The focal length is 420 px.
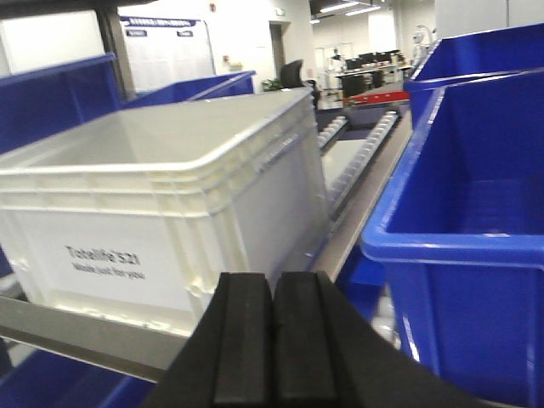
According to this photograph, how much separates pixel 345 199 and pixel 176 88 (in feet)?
2.426

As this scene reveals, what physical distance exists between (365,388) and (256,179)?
399mm

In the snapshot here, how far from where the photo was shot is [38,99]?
82.8 centimetres

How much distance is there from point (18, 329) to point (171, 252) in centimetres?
26.5

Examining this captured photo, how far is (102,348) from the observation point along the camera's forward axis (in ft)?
1.674

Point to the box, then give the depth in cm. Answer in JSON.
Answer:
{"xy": [161, 220], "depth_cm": 43.3}

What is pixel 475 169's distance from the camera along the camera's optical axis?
71.3 cm

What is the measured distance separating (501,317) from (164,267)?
0.326 meters

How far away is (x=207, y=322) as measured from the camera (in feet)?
0.319

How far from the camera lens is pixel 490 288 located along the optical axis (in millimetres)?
303

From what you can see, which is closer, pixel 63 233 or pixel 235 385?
pixel 235 385

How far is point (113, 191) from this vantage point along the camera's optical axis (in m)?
0.427

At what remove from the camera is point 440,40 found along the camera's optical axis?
1.105 m

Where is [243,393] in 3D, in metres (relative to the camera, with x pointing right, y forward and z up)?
(-0.005, 0.076, -0.036)

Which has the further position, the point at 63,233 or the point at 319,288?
the point at 63,233

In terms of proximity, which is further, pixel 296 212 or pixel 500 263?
pixel 296 212

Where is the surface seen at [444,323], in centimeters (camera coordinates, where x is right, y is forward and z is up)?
(13.7, 34.0, -10.5)

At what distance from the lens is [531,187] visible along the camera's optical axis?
661 mm
